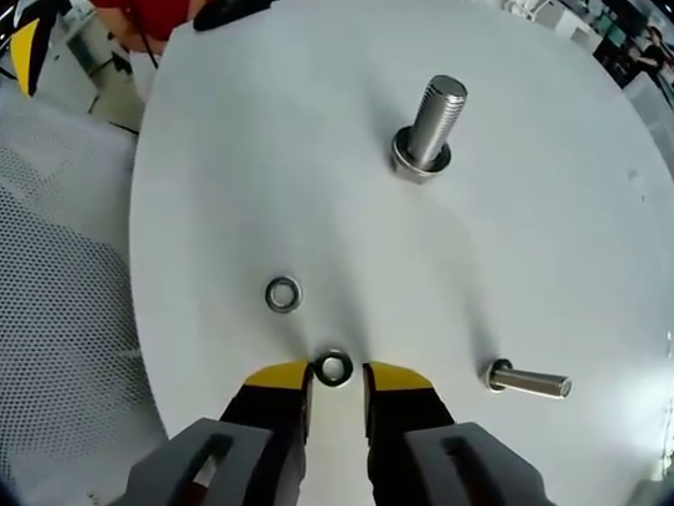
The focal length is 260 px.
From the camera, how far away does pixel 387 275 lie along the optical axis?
0.450 ft

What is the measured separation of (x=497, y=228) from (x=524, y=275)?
3.6 cm

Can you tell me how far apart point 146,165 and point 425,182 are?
0.679 ft

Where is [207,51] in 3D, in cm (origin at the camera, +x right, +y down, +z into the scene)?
(-14.4, -22.8, 20.5)

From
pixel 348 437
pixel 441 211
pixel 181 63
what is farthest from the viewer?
pixel 181 63

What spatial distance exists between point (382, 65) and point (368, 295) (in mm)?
199

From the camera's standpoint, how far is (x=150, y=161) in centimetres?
16.1

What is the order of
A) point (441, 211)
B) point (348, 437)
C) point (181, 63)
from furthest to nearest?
point (181, 63)
point (441, 211)
point (348, 437)

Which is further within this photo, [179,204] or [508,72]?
[508,72]

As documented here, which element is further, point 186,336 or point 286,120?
point 286,120

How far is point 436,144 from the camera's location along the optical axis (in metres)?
0.12

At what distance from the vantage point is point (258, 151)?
160mm

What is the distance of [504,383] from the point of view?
103mm

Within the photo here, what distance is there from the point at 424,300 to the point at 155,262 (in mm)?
163

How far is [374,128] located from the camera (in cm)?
16.6

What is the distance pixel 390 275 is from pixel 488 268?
0.204 feet

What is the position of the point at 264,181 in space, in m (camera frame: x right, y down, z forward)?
(-0.044, -0.044, 0.153)

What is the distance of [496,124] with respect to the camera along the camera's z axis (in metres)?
0.17

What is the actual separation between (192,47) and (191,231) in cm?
26.2

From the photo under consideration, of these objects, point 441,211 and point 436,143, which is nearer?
point 436,143

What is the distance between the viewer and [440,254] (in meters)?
0.14

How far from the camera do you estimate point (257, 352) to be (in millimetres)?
125

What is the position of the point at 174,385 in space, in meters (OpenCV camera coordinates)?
(-0.094, 0.078, 0.118)
